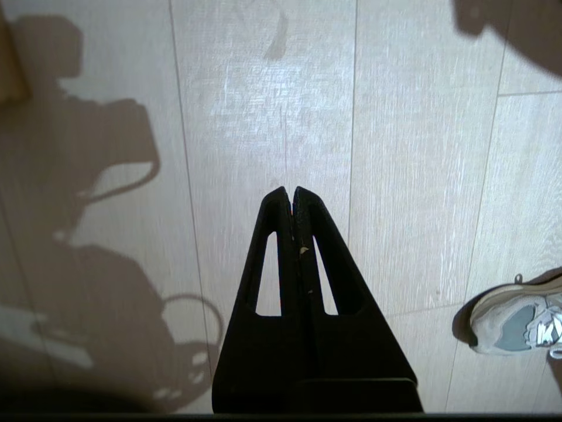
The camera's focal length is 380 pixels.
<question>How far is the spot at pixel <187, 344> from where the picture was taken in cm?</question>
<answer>55.0 cm.</answer>
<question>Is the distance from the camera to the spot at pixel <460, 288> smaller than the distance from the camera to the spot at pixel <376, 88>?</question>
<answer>No.</answer>
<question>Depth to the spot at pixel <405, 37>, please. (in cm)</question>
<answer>47.9 cm.</answer>
